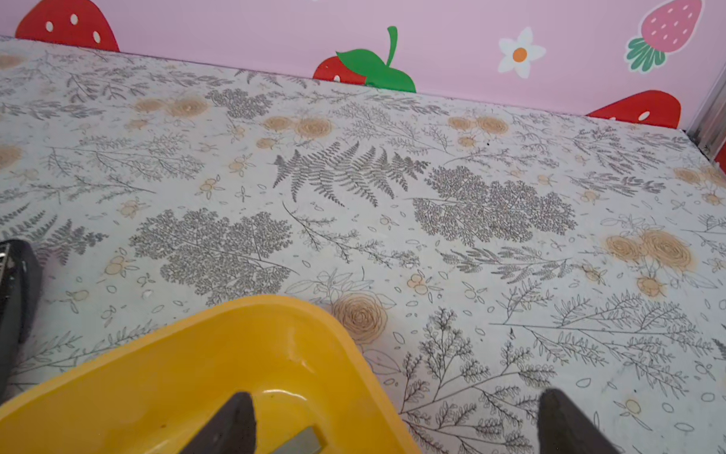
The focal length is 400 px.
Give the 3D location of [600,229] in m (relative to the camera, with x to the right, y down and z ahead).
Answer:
(0.219, 0.001, 0.350)

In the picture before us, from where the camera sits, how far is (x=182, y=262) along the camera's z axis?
0.31 metres

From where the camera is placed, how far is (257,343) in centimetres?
22.1

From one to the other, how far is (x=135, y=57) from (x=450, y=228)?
0.49m

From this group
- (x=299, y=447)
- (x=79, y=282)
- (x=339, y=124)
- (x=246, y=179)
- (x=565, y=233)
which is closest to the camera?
(x=299, y=447)

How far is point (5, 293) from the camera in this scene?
0.26 metres

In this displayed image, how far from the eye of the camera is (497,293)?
0.982 feet

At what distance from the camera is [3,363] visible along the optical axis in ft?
0.80

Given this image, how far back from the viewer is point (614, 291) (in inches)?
11.92

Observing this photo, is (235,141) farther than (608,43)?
No

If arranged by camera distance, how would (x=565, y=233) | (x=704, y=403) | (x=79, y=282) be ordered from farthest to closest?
(x=565, y=233), (x=79, y=282), (x=704, y=403)

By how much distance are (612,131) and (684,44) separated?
14.0 cm

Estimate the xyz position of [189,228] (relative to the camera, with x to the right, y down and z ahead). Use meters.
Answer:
(-0.138, -0.001, 0.336)

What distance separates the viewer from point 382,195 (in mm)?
373

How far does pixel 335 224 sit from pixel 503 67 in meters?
0.34

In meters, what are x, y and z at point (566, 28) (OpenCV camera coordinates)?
(0.261, -0.238, 0.469)

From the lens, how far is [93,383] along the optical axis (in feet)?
0.62

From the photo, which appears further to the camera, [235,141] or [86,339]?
[235,141]

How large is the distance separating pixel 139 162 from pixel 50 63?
26.8 centimetres

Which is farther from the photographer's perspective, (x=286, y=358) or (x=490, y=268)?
(x=490, y=268)

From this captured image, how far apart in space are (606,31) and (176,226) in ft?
1.74

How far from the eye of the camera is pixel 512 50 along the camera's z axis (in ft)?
1.63

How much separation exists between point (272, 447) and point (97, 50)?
57.1 centimetres
